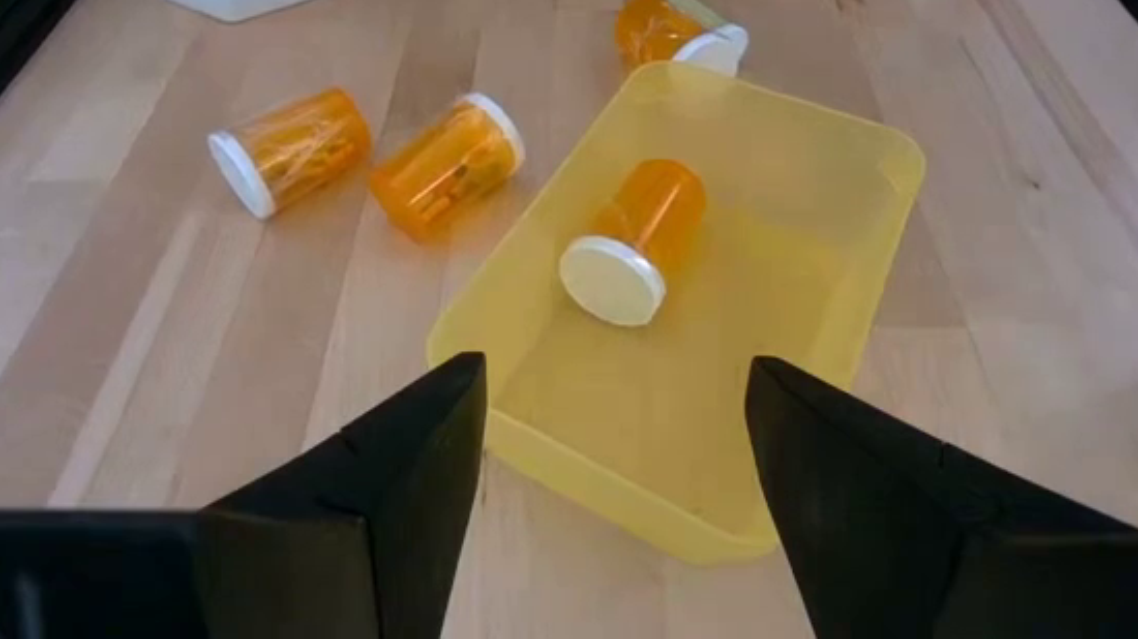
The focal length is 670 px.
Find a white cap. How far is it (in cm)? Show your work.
Location: (615, 284)
Edge pixels: (564, 257), (658, 304)
Size in pixels = sqrt((658 - 564)^2 + (304 - 257)^2) = 105 px
Actual size ≈ 4.4 cm
Distance from the camera = focal length * actual size / size in pixels = 670 * 4.4 / 105 = 28.1 cm
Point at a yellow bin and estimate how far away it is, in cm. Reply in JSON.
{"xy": [615, 400], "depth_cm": 27.7}
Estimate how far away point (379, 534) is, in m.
0.063
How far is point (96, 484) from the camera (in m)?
0.260
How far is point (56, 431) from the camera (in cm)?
27.4
